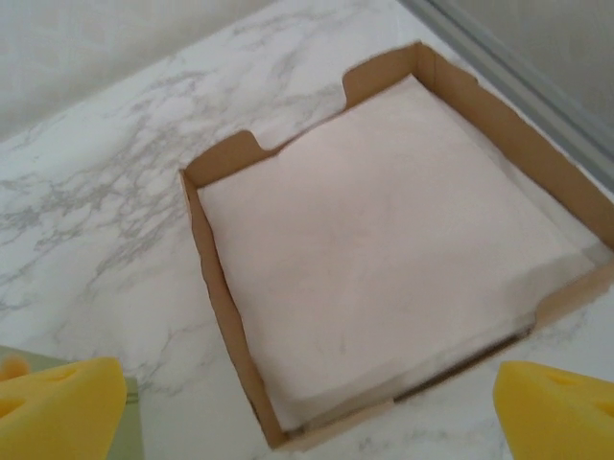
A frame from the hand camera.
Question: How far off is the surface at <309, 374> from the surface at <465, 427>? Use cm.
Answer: around 9.1 centimetres

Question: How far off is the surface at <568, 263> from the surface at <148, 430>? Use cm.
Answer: around 27.9 centimetres

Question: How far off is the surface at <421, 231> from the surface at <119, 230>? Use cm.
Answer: around 26.9 centimetres

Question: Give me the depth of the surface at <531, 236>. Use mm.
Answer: around 217 millimetres

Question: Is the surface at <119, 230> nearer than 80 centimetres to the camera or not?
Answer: yes

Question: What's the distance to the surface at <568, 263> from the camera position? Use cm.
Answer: around 20.1 centimetres

